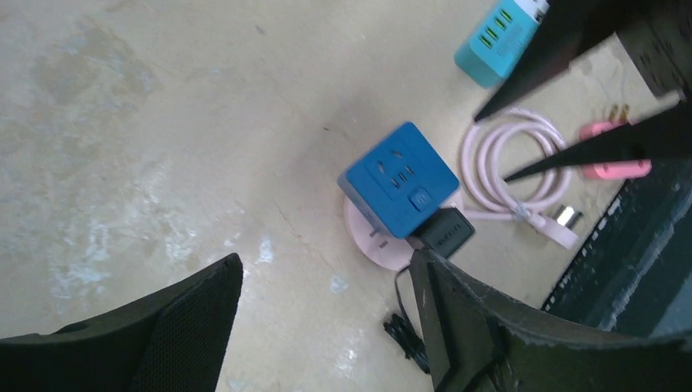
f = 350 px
(1) In the camera image, which side of the gripper is the blue cube socket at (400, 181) on: left or right?
(A) left
(B) right
Solution: (B)
(2) If the goal is to move the gripper toward the teal power strip, is the correct sideways direction left or right?
(A) left
(B) right
Solution: (B)
(3) The teal power strip is the goal: which vertical direction on screen gets the blue cube socket there?
(A) up
(B) down
Solution: (A)
